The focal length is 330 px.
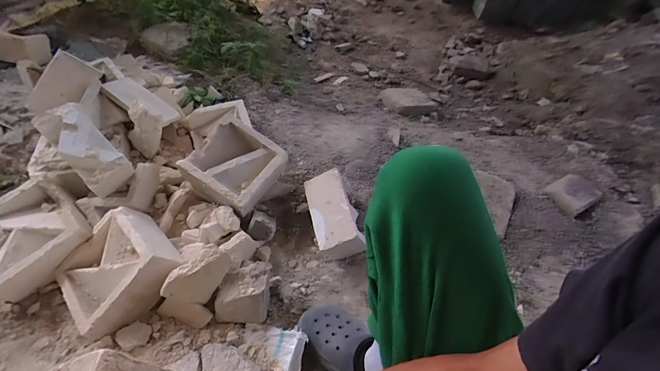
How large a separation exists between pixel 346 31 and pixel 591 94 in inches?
49.12

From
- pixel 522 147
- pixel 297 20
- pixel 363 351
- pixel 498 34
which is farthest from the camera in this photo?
pixel 498 34

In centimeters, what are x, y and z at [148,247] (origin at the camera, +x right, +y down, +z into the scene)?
(-36.8, 12.6, 66.4)

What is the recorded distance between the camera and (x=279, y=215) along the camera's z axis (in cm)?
90.3

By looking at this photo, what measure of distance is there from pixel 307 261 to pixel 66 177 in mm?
625

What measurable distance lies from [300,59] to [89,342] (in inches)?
57.65

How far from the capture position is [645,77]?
127.3cm

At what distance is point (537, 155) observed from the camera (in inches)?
43.44

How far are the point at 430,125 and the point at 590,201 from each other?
0.614 m

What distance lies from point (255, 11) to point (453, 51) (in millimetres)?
1126

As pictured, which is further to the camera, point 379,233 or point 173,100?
point 173,100

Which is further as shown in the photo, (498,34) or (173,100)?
(498,34)

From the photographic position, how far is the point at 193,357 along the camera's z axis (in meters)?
0.625

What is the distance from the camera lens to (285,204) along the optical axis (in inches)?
36.37

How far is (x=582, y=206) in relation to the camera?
882mm

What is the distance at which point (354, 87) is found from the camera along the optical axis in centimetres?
157.8

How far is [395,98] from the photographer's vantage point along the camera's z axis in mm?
1460

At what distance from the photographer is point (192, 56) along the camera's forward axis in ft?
3.899

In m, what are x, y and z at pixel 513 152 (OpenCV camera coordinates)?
(0.621, -0.110, 1.108)

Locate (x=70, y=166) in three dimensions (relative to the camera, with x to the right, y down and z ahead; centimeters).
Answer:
(-62.7, -4.6, 78.8)

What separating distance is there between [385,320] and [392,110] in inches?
43.98

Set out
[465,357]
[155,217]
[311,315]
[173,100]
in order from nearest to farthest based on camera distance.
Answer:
[465,357], [311,315], [155,217], [173,100]

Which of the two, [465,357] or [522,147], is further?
[522,147]
